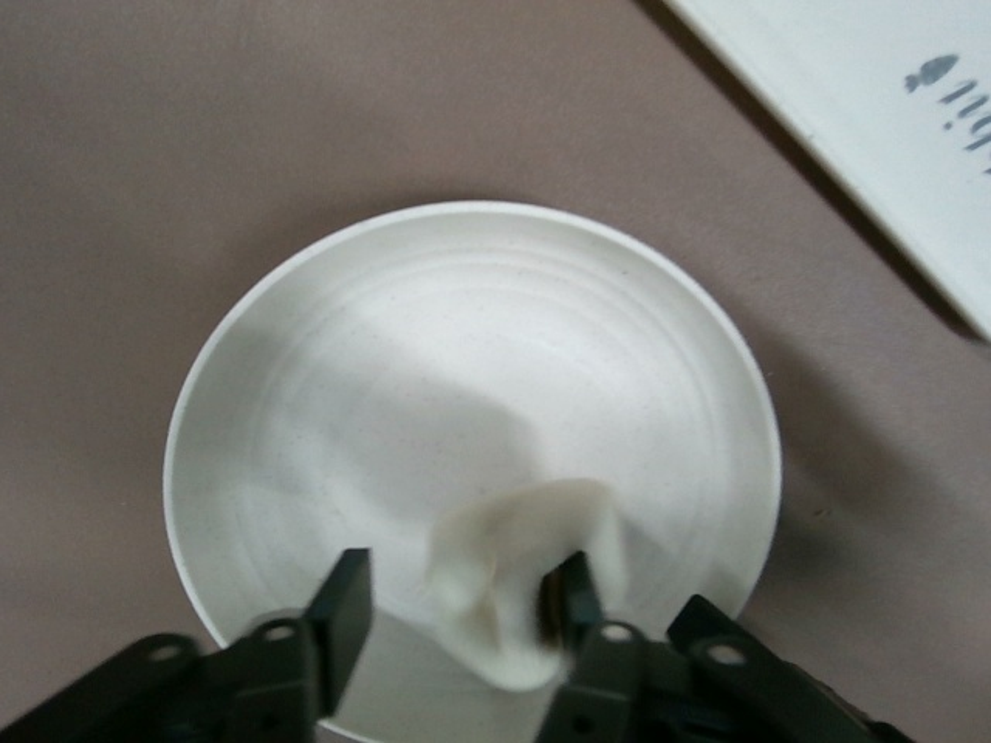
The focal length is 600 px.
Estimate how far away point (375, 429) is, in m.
0.201
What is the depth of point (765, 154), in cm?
19.3
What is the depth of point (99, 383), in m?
0.201
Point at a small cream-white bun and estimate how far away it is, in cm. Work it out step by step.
Location: (517, 575)
Edge pixels: (514, 490), (544, 684)
Span in pixels = √((544 - 514)² + (684 - 490)²) = 196 px
Real span ≈ 5.1 cm
Distance = focal length · real span / span in pixels = 600 · 5.1 / 196 = 15.6 cm
